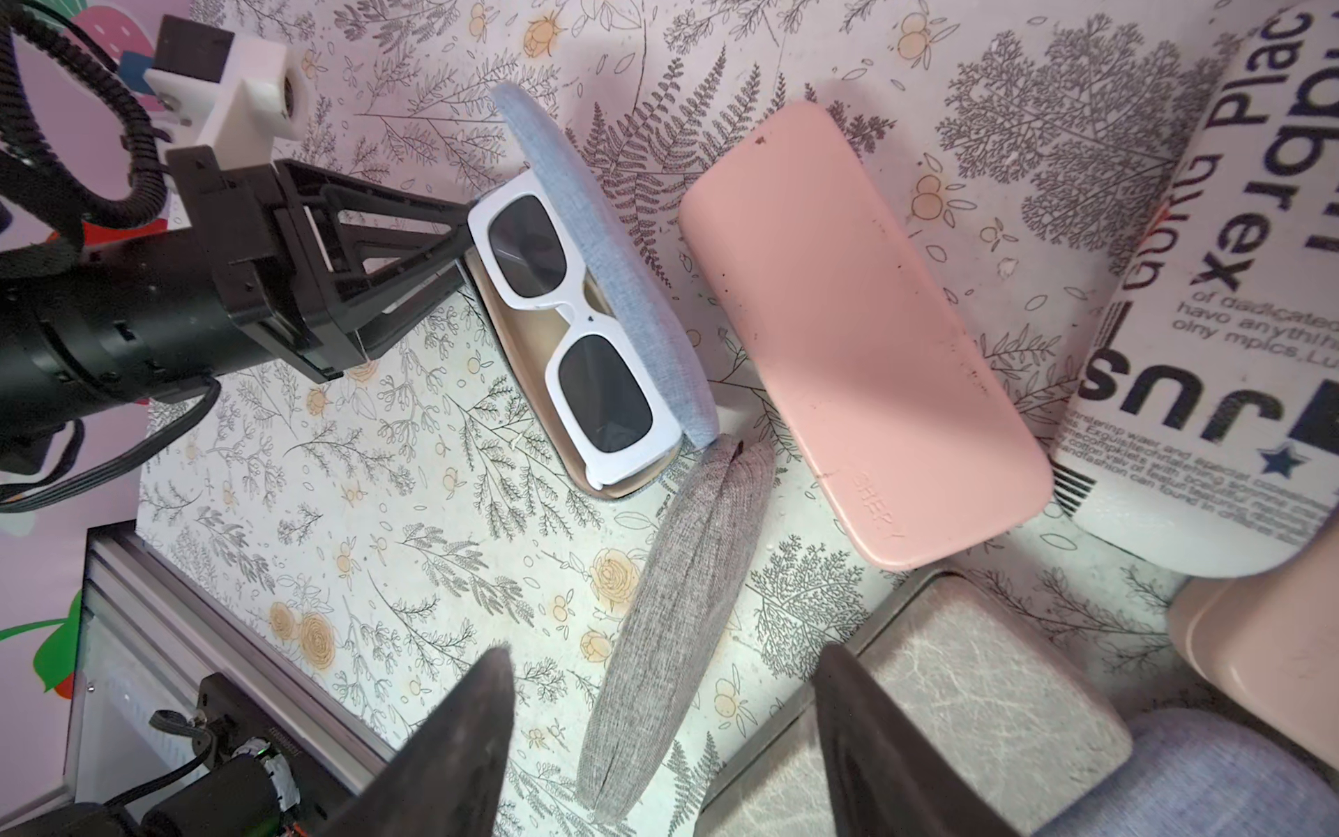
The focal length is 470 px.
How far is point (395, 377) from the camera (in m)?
0.273
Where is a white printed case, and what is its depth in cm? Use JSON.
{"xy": [1218, 291], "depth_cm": 13.9}
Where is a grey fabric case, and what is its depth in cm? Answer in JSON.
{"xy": [674, 601], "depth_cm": 19.2}
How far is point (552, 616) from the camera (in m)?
0.251
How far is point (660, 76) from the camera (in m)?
0.222
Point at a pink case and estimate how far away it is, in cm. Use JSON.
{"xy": [863, 326], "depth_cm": 17.4}
